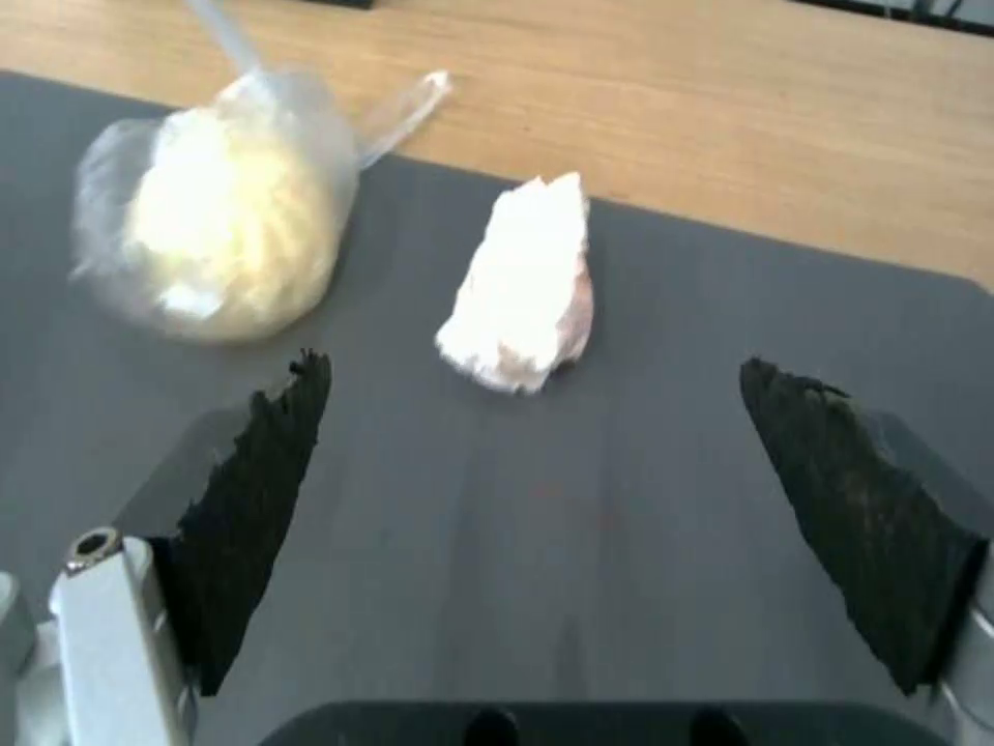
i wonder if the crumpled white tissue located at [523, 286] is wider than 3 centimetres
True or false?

true

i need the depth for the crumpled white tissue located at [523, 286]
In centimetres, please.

approximately 20.8 centimetres

